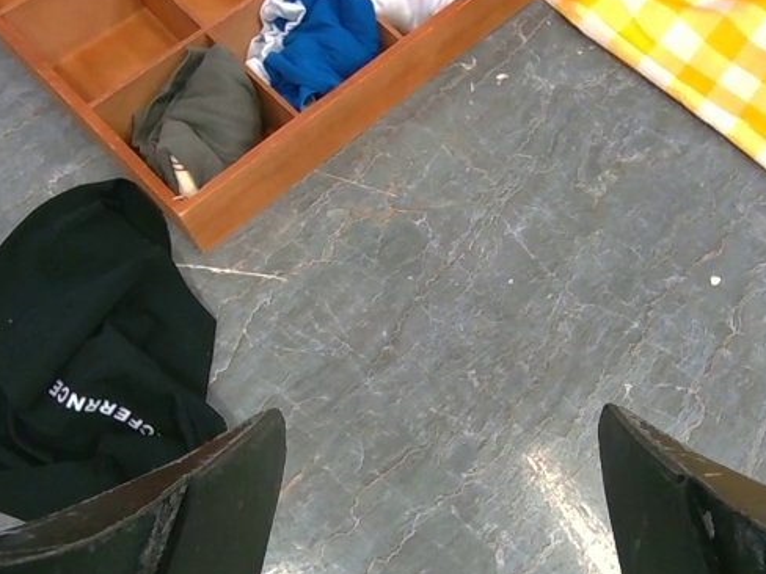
fingertip-to-blue cloth at (336, 38) lateral offset:
Left 2.5 inches
